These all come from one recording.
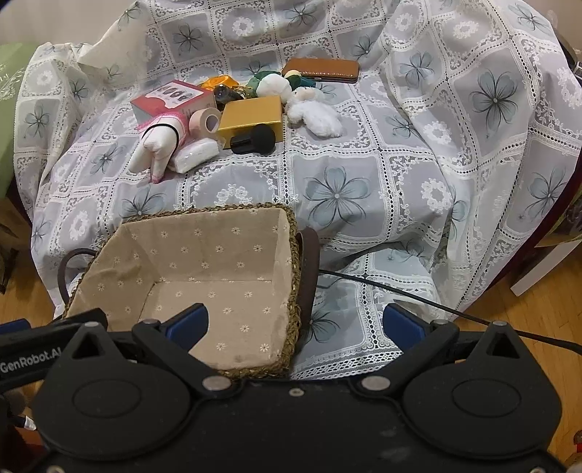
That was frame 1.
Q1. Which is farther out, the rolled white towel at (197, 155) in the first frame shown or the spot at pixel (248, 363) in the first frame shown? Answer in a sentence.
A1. The rolled white towel at (197, 155) in the first frame shown is the more distant one.

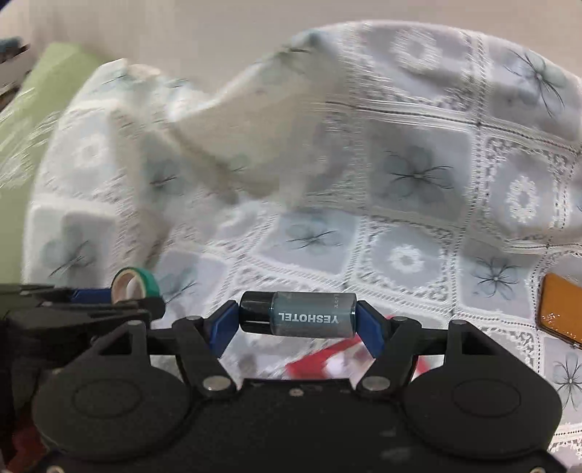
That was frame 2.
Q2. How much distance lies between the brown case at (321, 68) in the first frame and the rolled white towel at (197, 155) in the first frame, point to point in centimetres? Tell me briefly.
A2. Just about 33.8 cm.

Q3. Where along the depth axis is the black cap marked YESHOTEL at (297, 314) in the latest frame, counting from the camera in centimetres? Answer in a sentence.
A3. The black cap marked YESHOTEL at (297, 314) in the latest frame sits about 13.3 cm away.

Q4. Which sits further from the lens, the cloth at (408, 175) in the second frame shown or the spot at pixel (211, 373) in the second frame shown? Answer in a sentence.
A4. The cloth at (408, 175) in the second frame shown is further.

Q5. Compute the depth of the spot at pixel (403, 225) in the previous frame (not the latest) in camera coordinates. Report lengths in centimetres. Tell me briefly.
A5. About 31.2 cm.

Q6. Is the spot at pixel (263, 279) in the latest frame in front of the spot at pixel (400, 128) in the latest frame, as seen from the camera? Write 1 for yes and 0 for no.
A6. 0

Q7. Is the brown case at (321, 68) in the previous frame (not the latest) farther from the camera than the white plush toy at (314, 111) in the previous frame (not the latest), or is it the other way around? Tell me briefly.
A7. That would be the brown case.

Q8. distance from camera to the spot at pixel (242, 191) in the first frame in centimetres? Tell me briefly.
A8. 31.5 cm.

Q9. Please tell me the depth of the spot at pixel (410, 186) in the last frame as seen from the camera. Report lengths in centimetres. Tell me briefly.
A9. 25.1 cm or so.

